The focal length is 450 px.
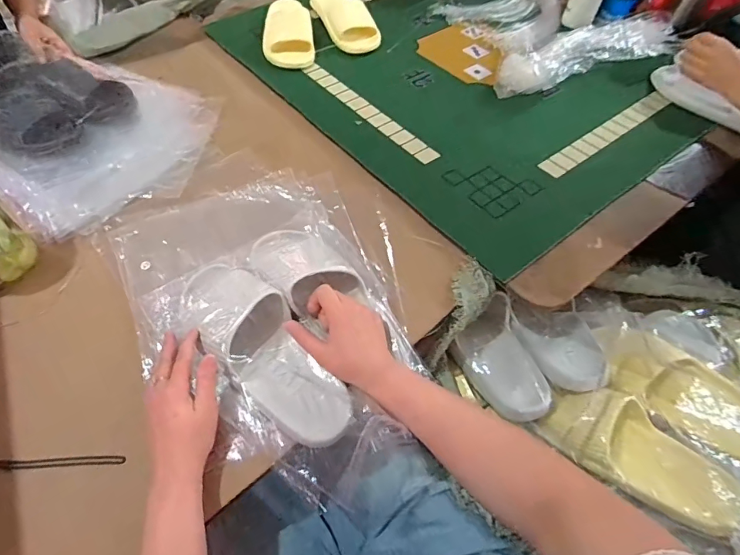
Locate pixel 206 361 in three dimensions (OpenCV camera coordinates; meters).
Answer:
(-0.184, 0.092, 0.479)

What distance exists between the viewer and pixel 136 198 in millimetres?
653

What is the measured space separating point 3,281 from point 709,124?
3.862 ft

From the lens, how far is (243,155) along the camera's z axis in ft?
2.39

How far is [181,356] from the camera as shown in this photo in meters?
0.49

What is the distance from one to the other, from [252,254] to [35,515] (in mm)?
372

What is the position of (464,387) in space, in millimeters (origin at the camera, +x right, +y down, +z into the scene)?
(134, 161, 680)

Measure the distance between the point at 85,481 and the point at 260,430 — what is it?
0.639ft

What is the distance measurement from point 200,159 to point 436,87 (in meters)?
0.49

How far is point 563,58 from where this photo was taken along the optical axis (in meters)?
0.92

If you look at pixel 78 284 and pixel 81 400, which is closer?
pixel 81 400

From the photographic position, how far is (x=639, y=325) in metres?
0.72

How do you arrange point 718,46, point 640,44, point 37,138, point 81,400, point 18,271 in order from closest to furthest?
1. point 81,400
2. point 18,271
3. point 37,138
4. point 718,46
5. point 640,44

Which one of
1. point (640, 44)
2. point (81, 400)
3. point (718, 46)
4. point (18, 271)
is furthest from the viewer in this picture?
point (640, 44)

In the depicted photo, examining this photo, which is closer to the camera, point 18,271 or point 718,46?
point 18,271

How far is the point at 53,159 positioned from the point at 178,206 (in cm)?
22.8

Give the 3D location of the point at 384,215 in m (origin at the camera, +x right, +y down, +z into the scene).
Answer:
(0.018, -0.097, 0.691)

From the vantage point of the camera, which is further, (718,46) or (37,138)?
(718,46)

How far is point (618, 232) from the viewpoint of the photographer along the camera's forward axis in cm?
70.7

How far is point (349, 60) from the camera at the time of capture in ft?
3.10

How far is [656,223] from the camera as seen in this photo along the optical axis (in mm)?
749

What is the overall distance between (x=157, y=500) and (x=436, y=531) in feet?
1.04

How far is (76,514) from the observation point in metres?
0.44
